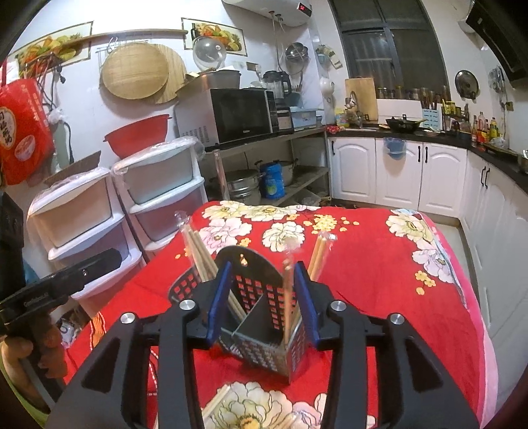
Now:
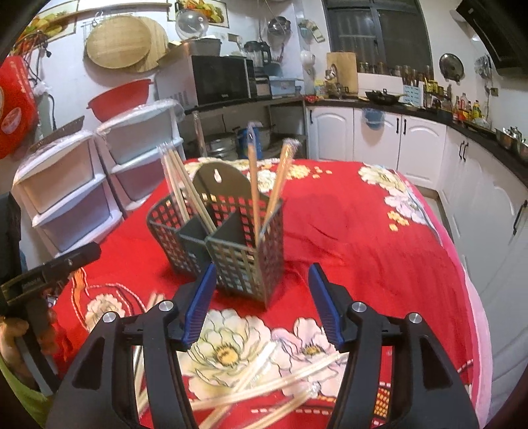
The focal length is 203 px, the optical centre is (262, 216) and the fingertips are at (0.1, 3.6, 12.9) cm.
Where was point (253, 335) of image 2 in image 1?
[275, 407]
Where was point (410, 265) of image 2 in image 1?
[433, 336]
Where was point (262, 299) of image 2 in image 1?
[286, 374]
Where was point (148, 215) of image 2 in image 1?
[170, 291]
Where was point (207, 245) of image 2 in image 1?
[234, 336]
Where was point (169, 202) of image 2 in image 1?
[191, 276]
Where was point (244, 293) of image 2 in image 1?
[269, 369]
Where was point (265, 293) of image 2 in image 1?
[289, 371]
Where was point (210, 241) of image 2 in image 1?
[238, 336]
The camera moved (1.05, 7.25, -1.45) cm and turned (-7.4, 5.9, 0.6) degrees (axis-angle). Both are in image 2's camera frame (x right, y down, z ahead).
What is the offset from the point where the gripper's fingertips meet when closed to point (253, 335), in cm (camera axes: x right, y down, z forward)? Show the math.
Match in image 1: (275, 407)
Lens distortion: too large to triangulate
Depth ≈ 21.0 cm
Right of the camera ≈ -1.0 cm
Down from the camera ≈ 13.9 cm
From the fingertips = (right, down, depth) − fingertips = (-1.0, 13.9, 21.0) − (0.1, 3.6, 12.9) = (-1.1, 10.3, 8.1) cm
Between the fingers? no
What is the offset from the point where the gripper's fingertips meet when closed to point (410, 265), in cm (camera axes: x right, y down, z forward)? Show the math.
Match in image 1: (433, 336)
Lens distortion: too large to triangulate
Depth ≈ 23.8 cm
Right of the camera ≈ 22.2 cm
Down from the camera ≈ 7.3 cm
From the fingertips = (right, down, depth) − fingertips = (22.2, 7.3, 23.8) − (0.1, 3.6, 12.9) = (22.1, 3.7, 10.9) cm
Between the fingers? no
